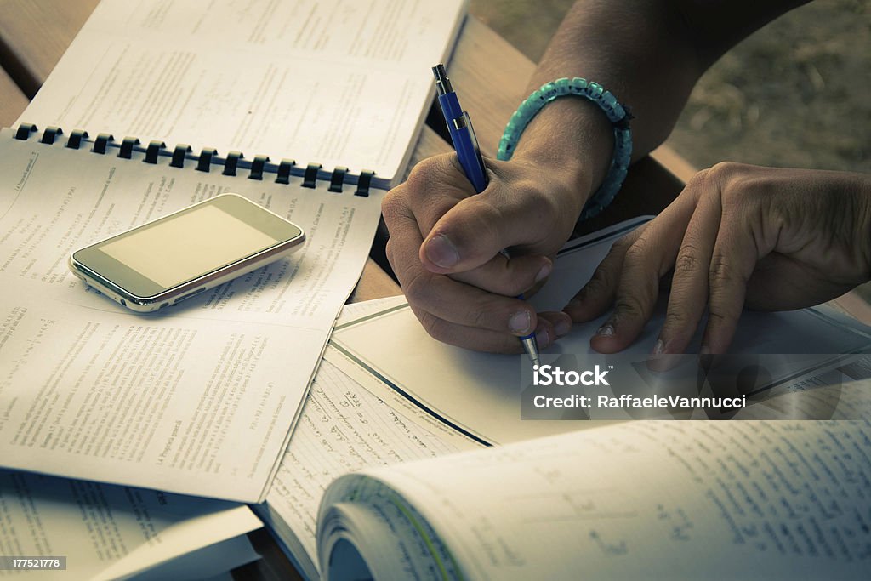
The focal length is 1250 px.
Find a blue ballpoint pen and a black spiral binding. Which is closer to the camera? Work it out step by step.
Blue ballpoint pen: pixel (469, 162), depth: about 51.4 cm
Black spiral binding: pixel (207, 159), depth: about 61.2 cm
Compare the depths: 51.4 < 61.2
Answer: blue ballpoint pen
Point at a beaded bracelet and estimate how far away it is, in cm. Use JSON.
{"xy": [605, 105], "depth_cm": 60.8}
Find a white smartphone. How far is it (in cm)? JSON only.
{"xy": [185, 253], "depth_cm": 54.8}
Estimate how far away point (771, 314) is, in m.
0.521
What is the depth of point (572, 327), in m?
0.526
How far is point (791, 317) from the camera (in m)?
0.517
